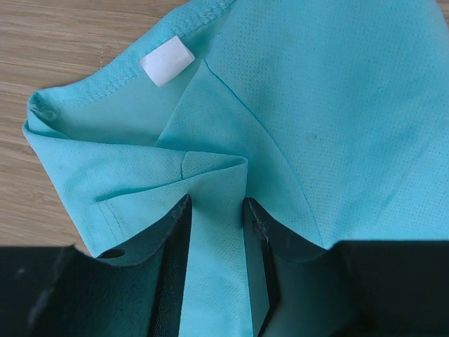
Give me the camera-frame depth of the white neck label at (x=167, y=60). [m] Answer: 0.133
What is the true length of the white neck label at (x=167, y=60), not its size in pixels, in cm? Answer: 2.3
